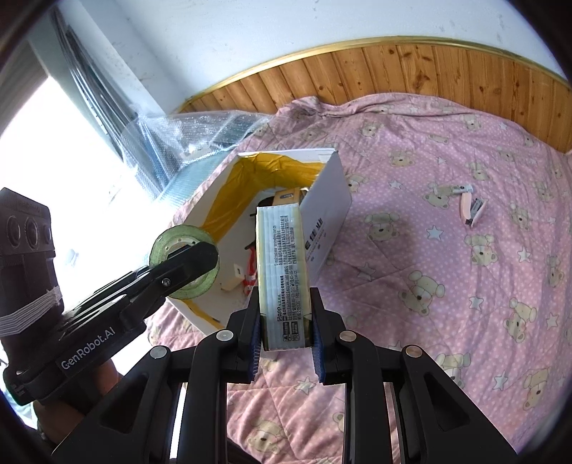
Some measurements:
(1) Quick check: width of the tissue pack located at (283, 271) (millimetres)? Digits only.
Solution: 23
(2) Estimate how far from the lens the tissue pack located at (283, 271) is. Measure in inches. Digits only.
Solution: 4.1
